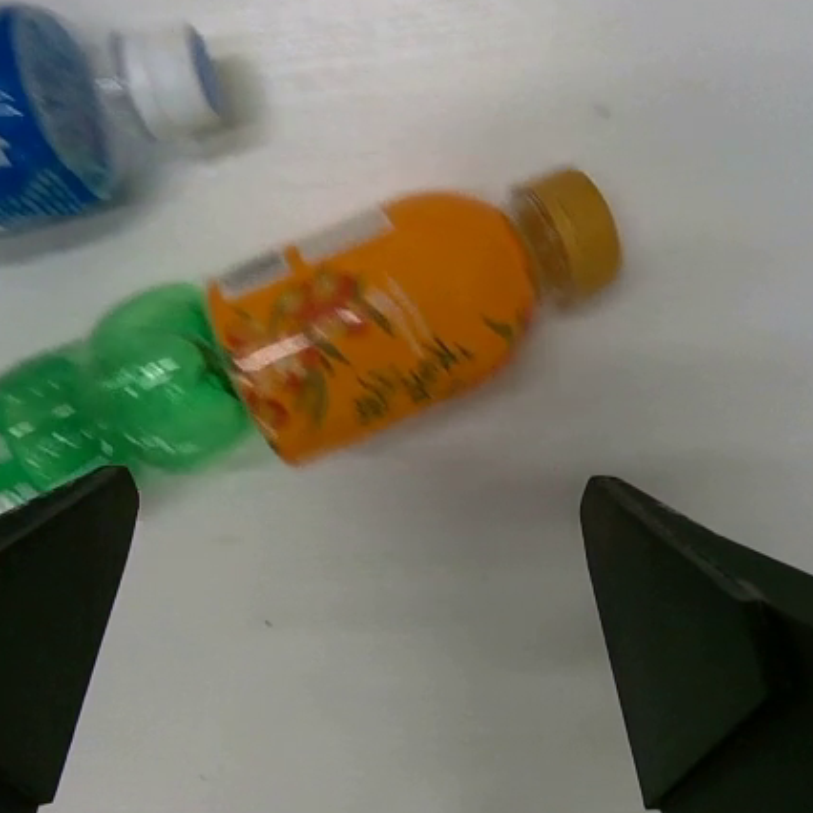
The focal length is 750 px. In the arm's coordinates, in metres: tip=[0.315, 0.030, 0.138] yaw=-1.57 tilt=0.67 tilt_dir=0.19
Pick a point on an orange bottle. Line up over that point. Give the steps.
Orange bottle: pixel (388, 333)
Where the gripper would land: (400, 417)
Offset right in the picture ≈ -0.003 m
Offset up in the picture ≈ 0.025 m
Picture right, in the arm's axes = (cos(yaw), sin(yaw)) = (cos(-1.57), sin(-1.57)) = (0.001, -1.000)
Picture up, in the arm's axes = (-sin(yaw), cos(yaw)) = (1.000, 0.001)
Move = offset right * picture right + offset up * picture up = -0.003 * (0.001, -1.000) + 0.025 * (1.000, 0.001) = (0.025, 0.003) m
New position = tip + move = (0.315, 0.030) + (0.025, 0.003) = (0.340, 0.033) m
Distance to move = sqrt(0.025^2 + 0.003^2) = 0.025 m
Lined up before moving (within 0.02 m)? 0.025 >= 0.02, so no
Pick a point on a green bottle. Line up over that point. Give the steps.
Green bottle: pixel (63, 420)
Where the gripper would land: (400, 417)
Offset right in the picture ≈ -0.107 m
Offset up in the picture ≈ -0.007 m
Picture right, in the arm's axes = (cos(yaw), sin(yaw)) = (cos(-1.57), sin(-1.57)) = (0.001, -1.000)
Picture up, in the arm's axes = (-sin(yaw), cos(yaw)) = (1.000, 0.001)
Move = offset right * picture right + offset up * picture up = -0.107 * (0.001, -1.000) + (-0.007) * (1.000, 0.001) = (-0.007, 0.107) m
New position = tip + move = (0.315, 0.030) + (-0.007, 0.107) = (0.308, 0.137) m
Distance to move = sqrt((-0.007)^2 + 0.107^2) = 0.107 m
Lined up before moving (within 0.02 m)? 0.107 >= 0.02, so no
